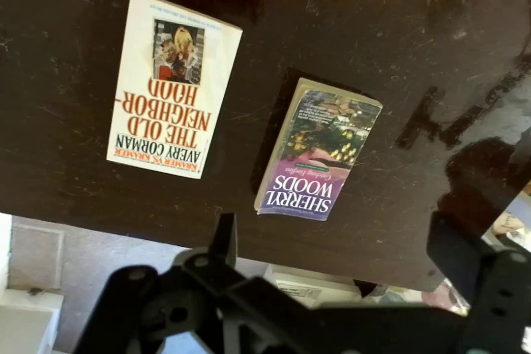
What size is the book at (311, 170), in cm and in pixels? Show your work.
Physical span: about 16.8 cm
Endpoints: (294, 216), (342, 89)
Apparent span = sqrt((342 - 294)^2 + (216 - 89)^2) = 136 px
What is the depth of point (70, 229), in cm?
137.2
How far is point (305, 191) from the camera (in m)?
0.45
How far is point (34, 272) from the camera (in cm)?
145.5
